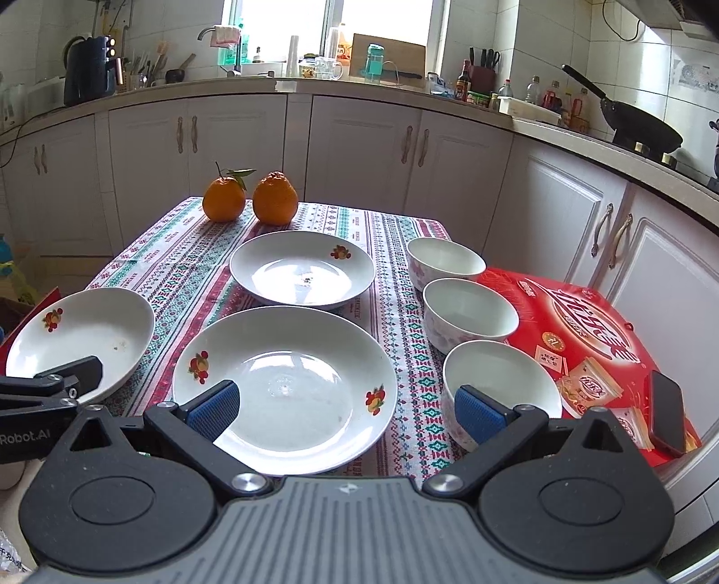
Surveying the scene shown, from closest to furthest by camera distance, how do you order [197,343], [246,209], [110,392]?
[110,392] → [197,343] → [246,209]

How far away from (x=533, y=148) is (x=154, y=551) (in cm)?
124.8

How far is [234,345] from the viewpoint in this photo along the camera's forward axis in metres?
0.30

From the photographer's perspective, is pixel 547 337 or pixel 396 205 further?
pixel 396 205

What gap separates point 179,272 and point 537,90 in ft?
5.05

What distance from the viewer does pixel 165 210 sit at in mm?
1180

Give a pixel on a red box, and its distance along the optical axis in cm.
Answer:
[584,333], 43.3 cm

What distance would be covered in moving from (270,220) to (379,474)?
1.487 feet

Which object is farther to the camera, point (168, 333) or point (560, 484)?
point (168, 333)

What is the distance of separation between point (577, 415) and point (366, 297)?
0.988 ft

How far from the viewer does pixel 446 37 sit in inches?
46.55

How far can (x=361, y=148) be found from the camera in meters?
1.09

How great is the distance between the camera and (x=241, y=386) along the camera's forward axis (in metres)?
0.28

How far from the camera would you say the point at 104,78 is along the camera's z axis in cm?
84.9

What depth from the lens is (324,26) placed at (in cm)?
120.7

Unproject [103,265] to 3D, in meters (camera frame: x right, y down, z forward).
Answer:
(-1.175, -0.206, 1.286)

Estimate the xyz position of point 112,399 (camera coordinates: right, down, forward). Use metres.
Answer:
(-0.212, 0.081, 0.239)

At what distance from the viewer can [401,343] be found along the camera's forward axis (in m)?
0.35
